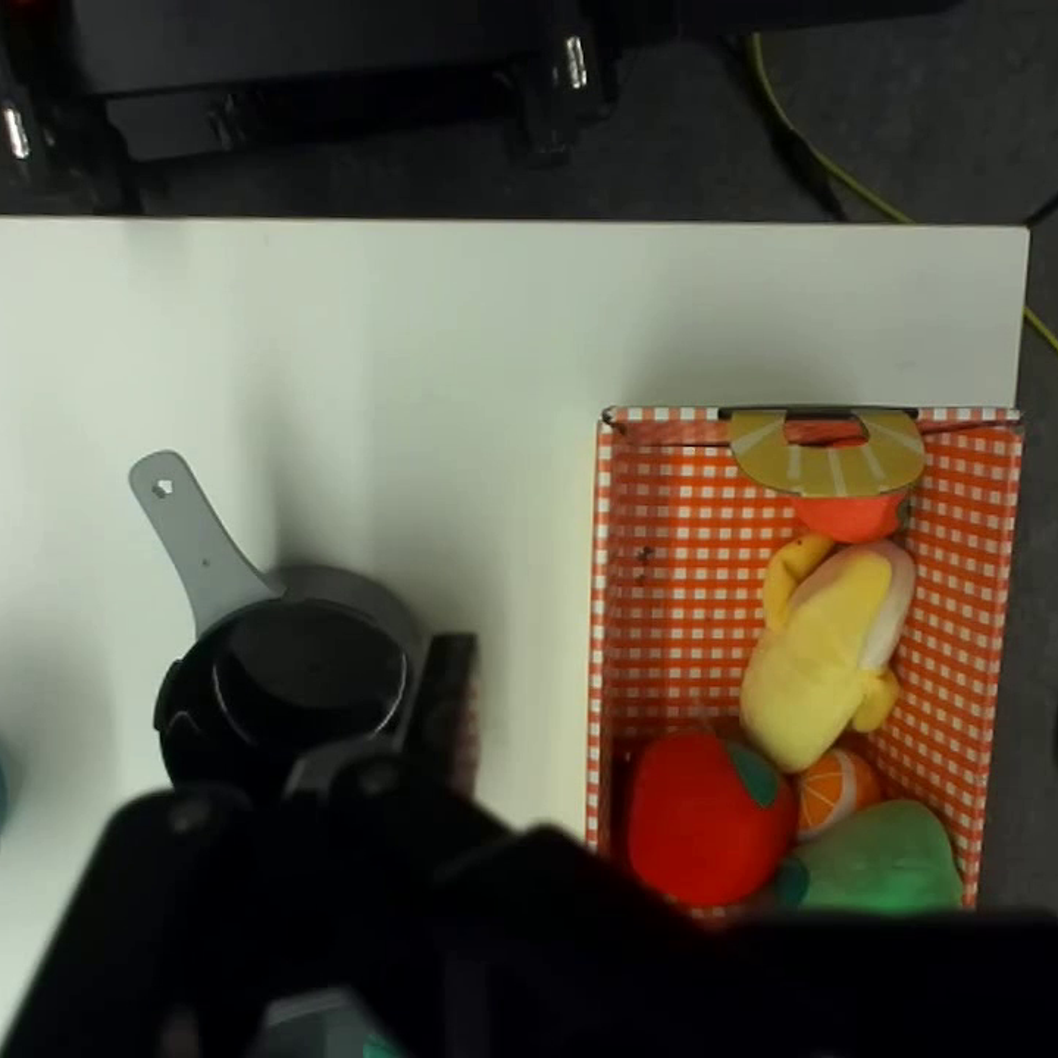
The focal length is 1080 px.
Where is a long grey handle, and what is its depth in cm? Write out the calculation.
Location: (221, 578)
Endpoints: (159, 451), (238, 608)
Span in the image = √((238 - 159)² + (608 - 451)²) = 176 px
Real span ≈ 7.1 cm
Depth = focal length · real span / span in the image = 1080 · 7.1 / 176 = 43.6 cm
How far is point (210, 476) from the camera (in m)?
0.505
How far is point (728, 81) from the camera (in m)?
1.219
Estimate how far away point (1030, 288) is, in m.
1.322
